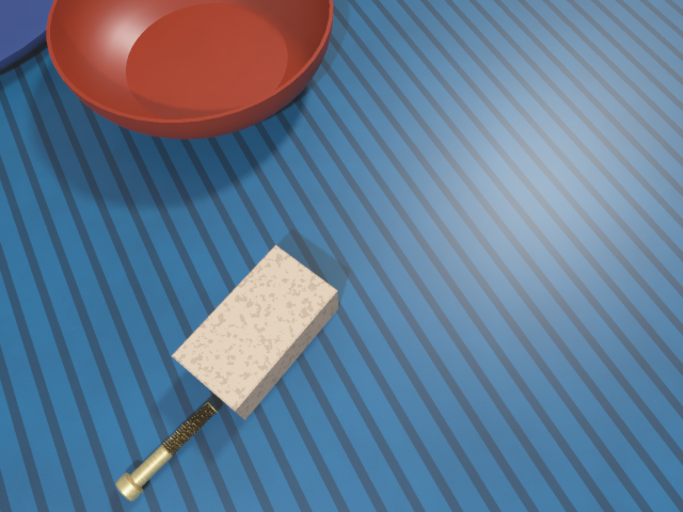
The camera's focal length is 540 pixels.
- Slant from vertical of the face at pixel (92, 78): 45 deg
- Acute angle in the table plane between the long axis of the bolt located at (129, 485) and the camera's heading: 45 deg
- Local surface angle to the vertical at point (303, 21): 51 deg
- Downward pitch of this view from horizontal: 65 deg
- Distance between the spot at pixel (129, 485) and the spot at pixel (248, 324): 9.0 centimetres
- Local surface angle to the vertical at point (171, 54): 90 deg
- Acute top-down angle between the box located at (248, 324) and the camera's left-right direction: 52 deg
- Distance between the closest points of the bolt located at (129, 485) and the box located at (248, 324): 0.5 centimetres
